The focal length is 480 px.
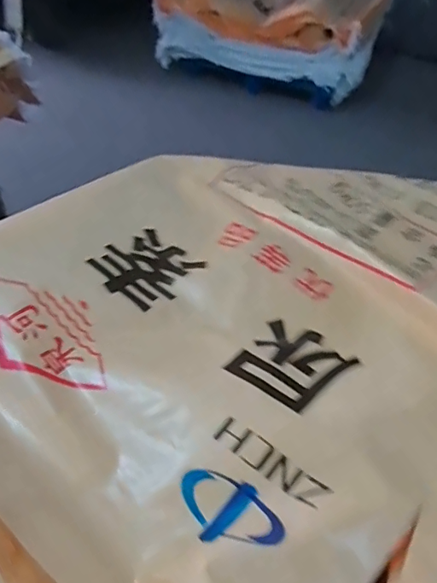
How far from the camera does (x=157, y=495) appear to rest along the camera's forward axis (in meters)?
0.427

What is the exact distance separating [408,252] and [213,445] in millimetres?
429

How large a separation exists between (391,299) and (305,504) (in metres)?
0.302

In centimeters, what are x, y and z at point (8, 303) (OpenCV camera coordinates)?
(-23.8, 1.9, 54.6)

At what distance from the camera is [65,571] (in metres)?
0.330

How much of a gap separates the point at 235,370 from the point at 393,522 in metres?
0.217

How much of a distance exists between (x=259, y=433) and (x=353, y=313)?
0.222 m

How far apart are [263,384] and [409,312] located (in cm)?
21.6

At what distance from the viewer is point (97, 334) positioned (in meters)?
0.560

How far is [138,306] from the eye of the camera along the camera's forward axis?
602 millimetres

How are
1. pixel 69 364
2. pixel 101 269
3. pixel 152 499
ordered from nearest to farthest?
pixel 152 499 → pixel 69 364 → pixel 101 269

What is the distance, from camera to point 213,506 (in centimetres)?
42.7

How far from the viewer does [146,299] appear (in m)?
0.611

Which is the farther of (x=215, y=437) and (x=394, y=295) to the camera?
(x=394, y=295)

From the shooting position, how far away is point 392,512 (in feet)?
1.377

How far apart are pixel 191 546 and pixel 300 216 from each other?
1.565ft

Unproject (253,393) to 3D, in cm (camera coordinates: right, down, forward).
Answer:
(3.7, 11.1, 49.9)

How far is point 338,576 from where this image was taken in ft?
1.247

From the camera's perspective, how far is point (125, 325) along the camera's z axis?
57.4 centimetres

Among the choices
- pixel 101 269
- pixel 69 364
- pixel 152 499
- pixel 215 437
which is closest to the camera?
pixel 152 499

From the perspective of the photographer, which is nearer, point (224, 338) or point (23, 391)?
point (23, 391)

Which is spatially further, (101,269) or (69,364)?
(101,269)

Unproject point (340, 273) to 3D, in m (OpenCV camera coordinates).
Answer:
(0.159, -0.014, 0.663)
